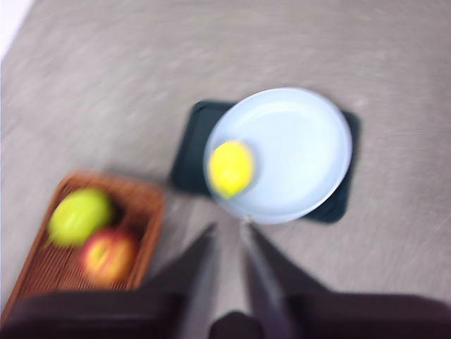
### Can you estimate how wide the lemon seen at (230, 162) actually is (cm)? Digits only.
6.8

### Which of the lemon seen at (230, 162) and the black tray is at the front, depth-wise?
lemon

